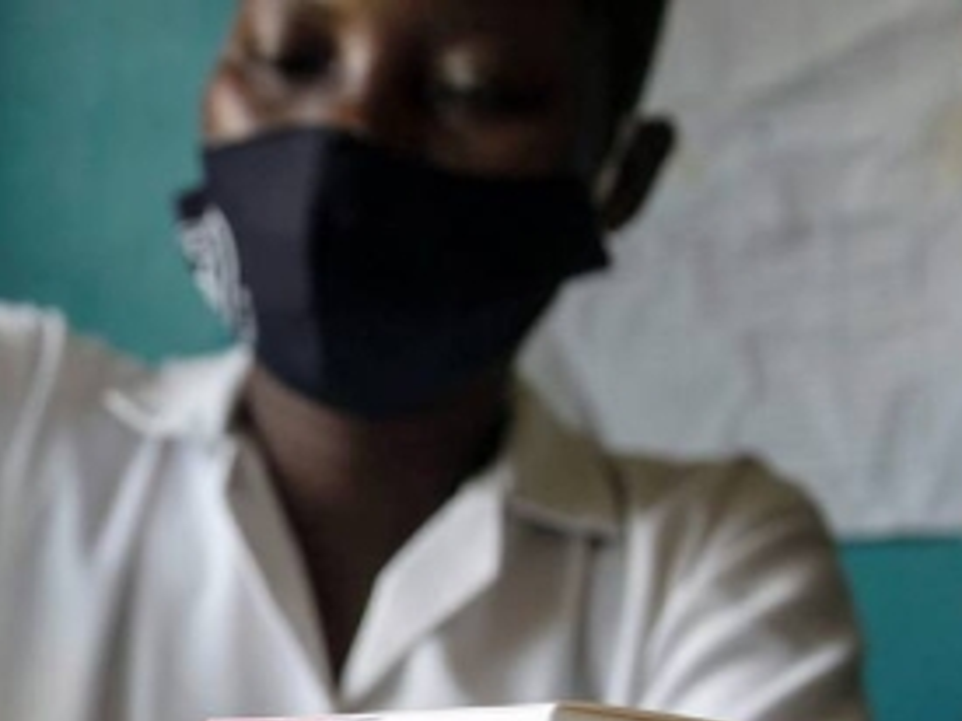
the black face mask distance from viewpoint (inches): 39
